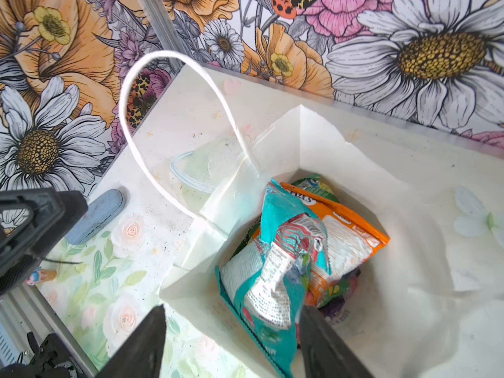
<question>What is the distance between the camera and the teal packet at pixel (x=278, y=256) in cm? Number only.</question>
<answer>18.0</answer>
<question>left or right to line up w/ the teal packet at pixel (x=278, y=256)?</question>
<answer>right</answer>
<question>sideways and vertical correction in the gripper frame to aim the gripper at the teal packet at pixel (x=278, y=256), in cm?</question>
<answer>right 3.6 and down 3.8</answer>
